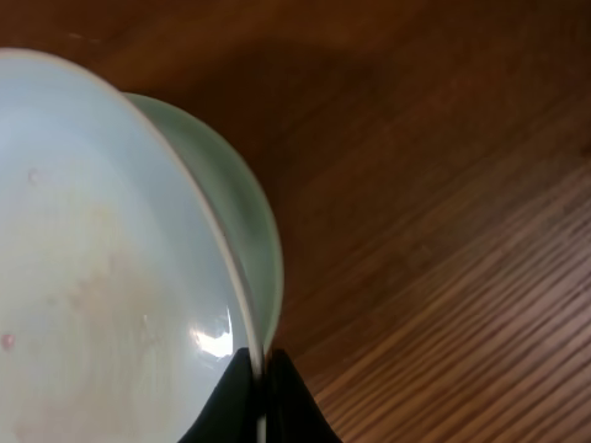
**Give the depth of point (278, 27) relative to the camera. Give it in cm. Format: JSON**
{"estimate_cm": 22}

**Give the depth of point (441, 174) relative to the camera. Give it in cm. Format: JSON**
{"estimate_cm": 22}

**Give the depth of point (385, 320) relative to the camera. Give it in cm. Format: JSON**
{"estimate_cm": 22}

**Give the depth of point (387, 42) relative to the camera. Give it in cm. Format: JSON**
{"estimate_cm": 22}

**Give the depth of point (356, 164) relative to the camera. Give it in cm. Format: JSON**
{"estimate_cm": 22}

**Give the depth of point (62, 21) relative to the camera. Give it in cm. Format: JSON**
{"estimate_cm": 23}

